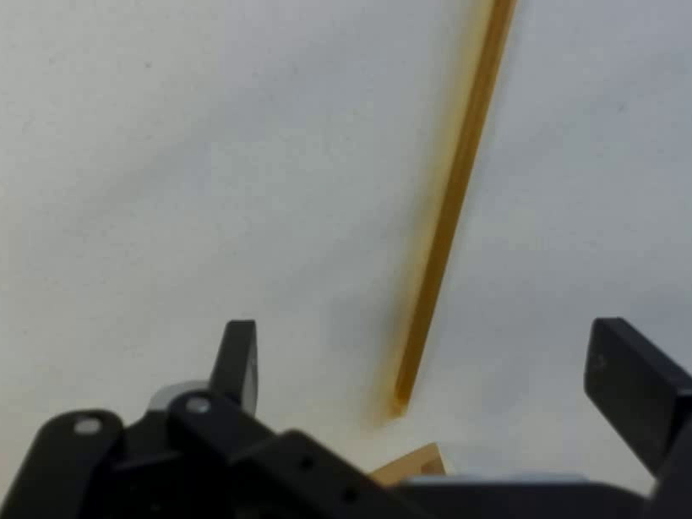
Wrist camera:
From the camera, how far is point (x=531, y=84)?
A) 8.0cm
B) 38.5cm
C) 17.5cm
C
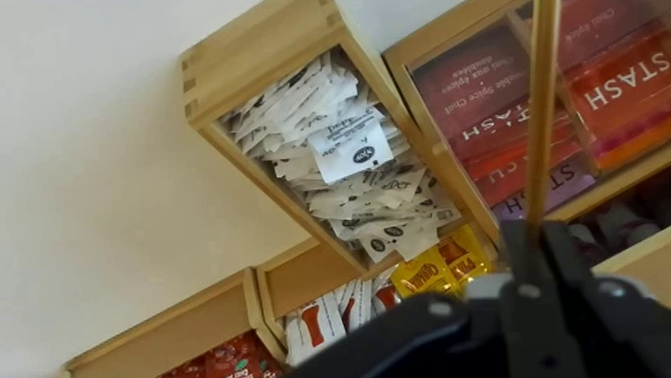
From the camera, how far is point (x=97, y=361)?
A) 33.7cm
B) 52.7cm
B
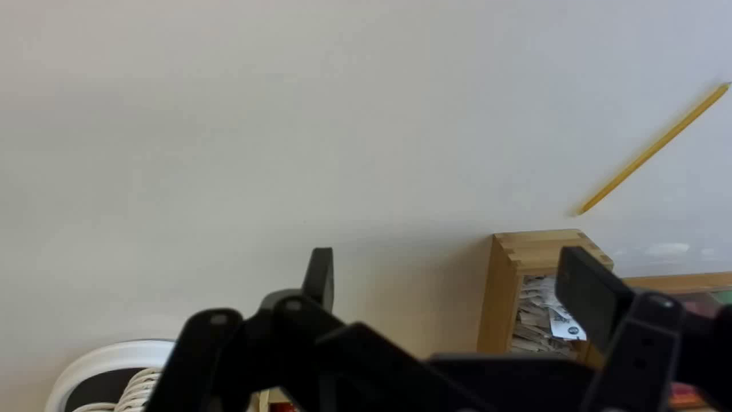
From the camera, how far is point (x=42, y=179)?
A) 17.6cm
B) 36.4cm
B
